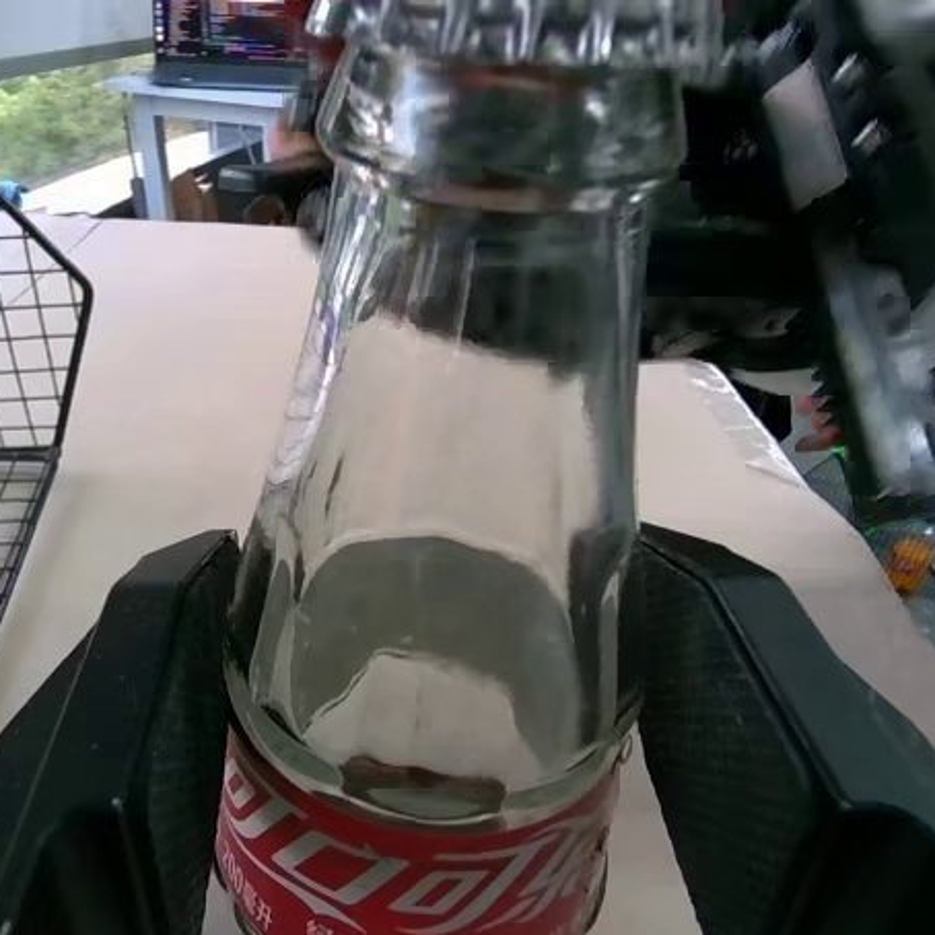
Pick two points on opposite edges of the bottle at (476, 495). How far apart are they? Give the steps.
True size ~ 3.6 cm
Endpoints: (271, 473), (635, 512)
Apparent size = sqrt((635 - 271)**2 + (512 - 473)**2) = 366 px
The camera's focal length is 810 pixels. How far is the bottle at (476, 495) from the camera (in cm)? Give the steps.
Depth = focal length * true size / apparent size = 810 * 3.6 / 366 = 8.0 cm
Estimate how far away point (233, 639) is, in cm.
8.4
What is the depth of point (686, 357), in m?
0.15
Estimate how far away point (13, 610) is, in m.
0.24
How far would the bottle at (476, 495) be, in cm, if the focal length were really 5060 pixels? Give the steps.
Depth = focal length * true size / apparent size = 5060 * 3.6 / 366 = 49.8 cm
